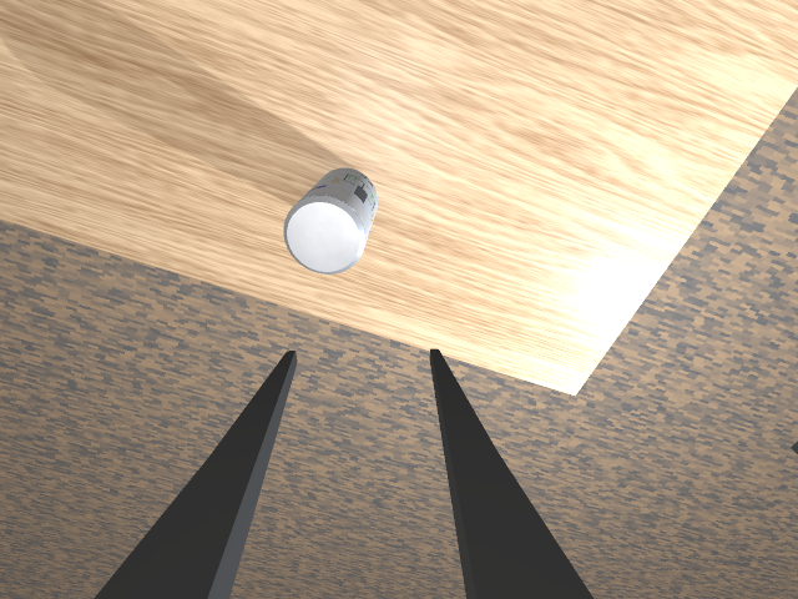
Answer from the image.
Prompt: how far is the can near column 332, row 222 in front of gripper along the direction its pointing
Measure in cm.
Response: 16.6 cm

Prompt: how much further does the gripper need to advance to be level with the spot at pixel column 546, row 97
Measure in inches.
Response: 10.8 in

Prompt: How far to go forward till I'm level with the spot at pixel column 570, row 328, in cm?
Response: 26.9 cm

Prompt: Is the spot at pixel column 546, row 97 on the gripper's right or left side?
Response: right

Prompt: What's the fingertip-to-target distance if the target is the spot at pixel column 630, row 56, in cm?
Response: 37.3 cm

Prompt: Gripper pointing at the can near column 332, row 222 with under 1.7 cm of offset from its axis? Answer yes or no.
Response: no

